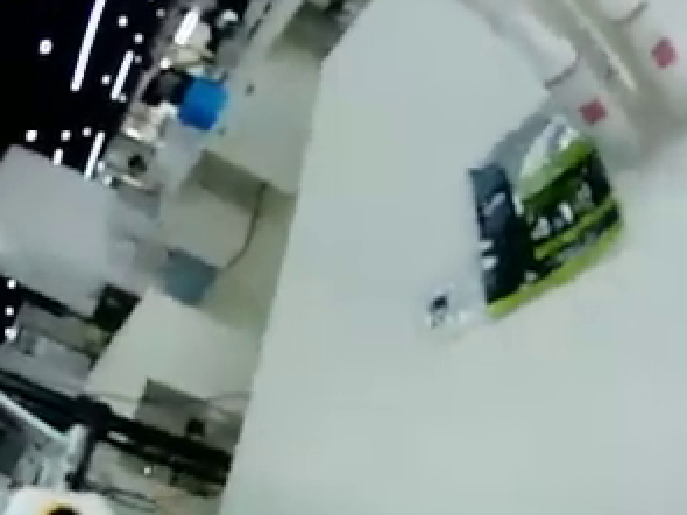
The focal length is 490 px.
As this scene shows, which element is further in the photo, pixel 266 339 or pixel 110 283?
pixel 110 283

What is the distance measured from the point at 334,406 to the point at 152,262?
4106mm

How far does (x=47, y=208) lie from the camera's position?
386.7cm

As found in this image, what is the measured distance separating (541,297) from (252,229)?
3.567 metres

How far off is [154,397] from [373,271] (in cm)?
174.8

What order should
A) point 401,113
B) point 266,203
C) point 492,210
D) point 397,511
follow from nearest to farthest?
1. point 397,511
2. point 492,210
3. point 401,113
4. point 266,203

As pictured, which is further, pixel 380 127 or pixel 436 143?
pixel 380 127

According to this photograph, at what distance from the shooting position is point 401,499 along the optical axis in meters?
0.298

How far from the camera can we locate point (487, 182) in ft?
1.260

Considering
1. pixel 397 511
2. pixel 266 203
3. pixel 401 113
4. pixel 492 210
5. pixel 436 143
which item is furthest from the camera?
pixel 266 203

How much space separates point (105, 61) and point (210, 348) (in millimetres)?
4263

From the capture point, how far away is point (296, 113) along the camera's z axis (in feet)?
8.818

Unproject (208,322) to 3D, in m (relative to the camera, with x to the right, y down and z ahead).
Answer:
(-0.597, 0.290, 2.095)

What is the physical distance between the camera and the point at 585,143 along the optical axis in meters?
0.303

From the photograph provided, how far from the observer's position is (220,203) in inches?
142.02

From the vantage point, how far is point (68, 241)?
3.850m

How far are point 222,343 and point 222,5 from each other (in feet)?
13.476

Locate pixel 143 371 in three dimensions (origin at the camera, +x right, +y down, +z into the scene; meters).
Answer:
(-0.814, 0.471, 1.845)

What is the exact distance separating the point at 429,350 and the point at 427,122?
276 millimetres

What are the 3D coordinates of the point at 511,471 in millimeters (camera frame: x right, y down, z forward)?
(101, 111, 243)

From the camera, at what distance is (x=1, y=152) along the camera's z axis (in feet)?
12.990

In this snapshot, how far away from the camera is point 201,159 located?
11.203ft

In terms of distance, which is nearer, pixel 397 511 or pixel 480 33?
pixel 397 511
